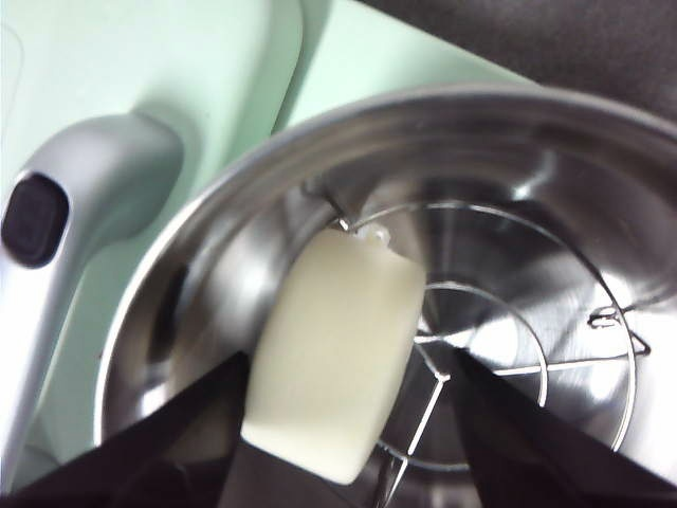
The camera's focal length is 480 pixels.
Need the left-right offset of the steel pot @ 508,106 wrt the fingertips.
Right 27 millimetres
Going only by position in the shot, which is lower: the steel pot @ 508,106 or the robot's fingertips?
The robot's fingertips
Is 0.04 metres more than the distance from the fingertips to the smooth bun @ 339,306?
Yes
